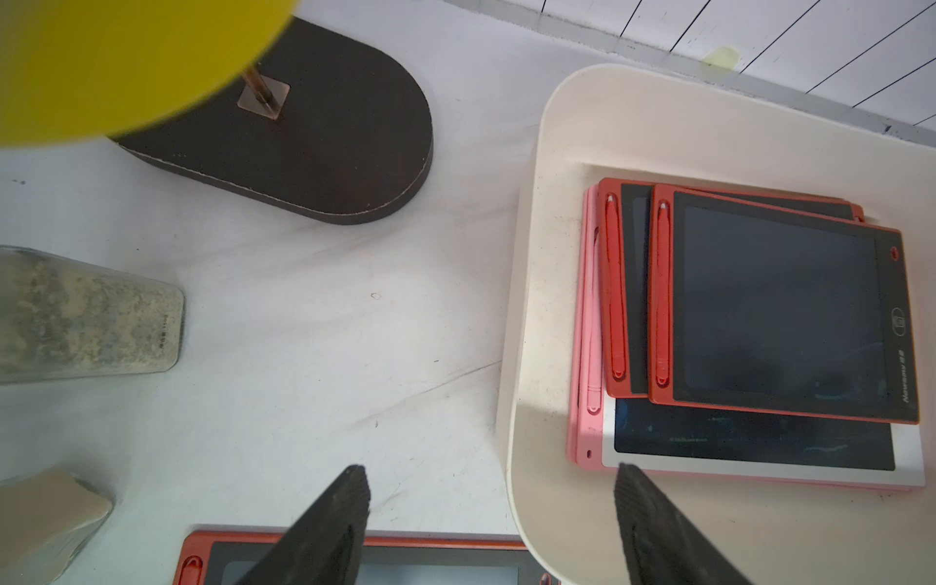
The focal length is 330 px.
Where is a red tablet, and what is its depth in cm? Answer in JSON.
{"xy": [778, 330], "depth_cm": 23.9}
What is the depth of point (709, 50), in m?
0.30
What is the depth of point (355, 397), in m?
0.21
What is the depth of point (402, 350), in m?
0.22
